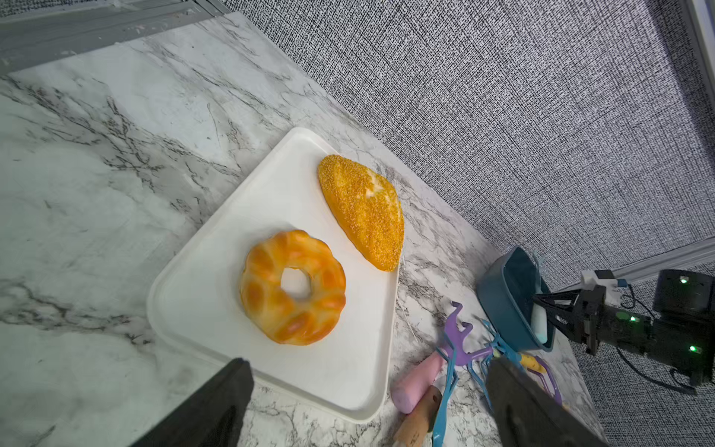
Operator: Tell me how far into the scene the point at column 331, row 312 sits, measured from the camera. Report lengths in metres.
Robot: 0.234 m
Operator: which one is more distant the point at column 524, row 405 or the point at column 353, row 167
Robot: the point at column 353, row 167
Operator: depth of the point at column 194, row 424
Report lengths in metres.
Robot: 0.065 m
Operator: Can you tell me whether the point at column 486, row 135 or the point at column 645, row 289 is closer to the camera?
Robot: the point at column 486, row 135
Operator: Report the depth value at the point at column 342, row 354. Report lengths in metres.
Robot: 0.250 m
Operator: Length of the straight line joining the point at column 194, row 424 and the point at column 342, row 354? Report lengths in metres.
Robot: 0.199 m
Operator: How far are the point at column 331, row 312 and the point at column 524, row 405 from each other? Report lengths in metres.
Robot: 0.181 m
